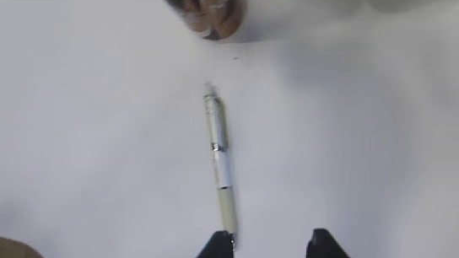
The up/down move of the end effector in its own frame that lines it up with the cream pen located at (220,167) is 8.9 cm down.
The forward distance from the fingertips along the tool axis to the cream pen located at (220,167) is 23.1 cm.
